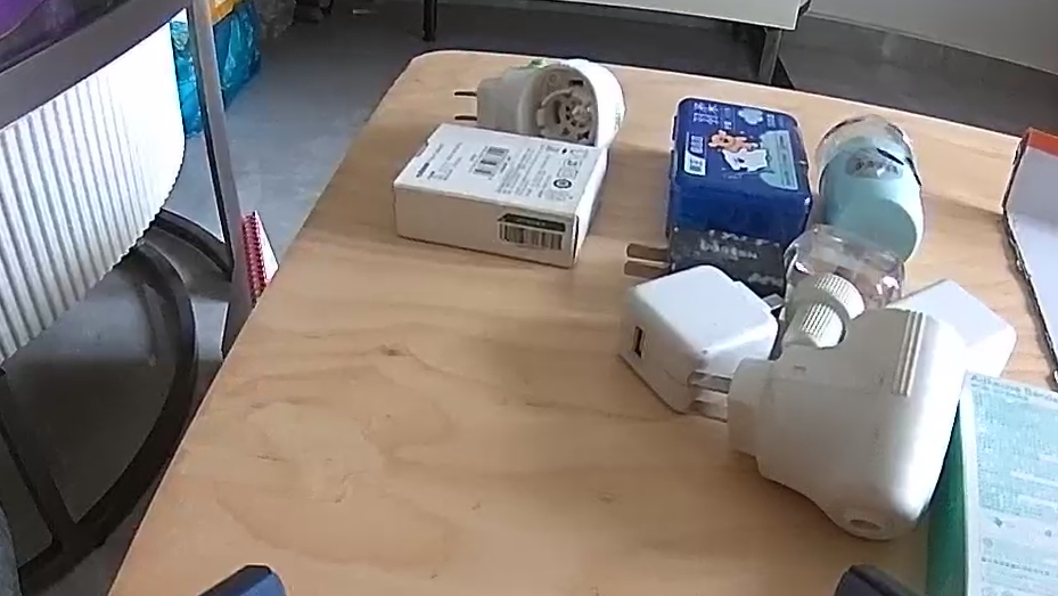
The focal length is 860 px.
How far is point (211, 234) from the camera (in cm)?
92.3
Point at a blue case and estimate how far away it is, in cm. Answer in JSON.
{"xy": [739, 164], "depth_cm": 34.3}
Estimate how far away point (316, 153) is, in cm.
114.2
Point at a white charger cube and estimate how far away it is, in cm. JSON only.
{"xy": [698, 333], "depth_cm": 26.3}
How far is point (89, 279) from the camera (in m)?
0.522
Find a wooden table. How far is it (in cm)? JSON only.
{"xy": [453, 490], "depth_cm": 24.7}
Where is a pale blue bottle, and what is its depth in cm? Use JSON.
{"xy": [867, 182], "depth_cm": 32.6}
